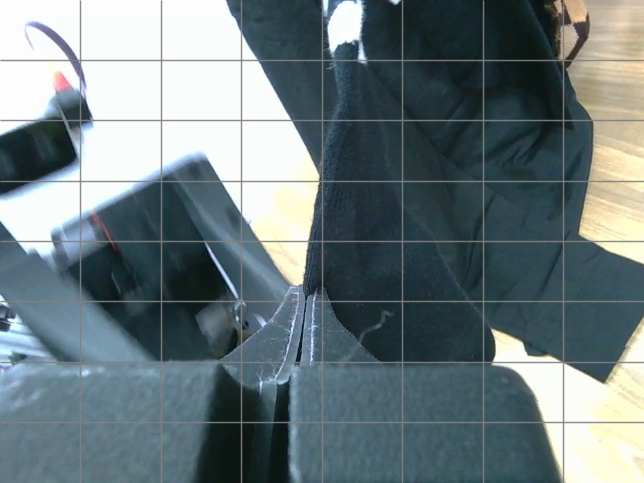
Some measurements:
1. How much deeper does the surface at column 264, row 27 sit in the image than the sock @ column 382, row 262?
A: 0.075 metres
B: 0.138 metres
A
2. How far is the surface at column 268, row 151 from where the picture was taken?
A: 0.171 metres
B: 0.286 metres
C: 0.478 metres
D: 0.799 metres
D
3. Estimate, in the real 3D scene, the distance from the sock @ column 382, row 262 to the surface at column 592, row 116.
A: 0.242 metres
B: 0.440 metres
B
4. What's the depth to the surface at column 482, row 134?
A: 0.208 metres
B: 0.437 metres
B
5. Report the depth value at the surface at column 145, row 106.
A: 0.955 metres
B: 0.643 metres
B
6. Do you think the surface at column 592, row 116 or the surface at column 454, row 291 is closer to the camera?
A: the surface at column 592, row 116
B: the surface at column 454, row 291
B
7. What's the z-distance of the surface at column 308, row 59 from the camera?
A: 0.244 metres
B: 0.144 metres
A
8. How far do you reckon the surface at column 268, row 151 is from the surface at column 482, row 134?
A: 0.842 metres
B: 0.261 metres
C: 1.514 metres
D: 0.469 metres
D
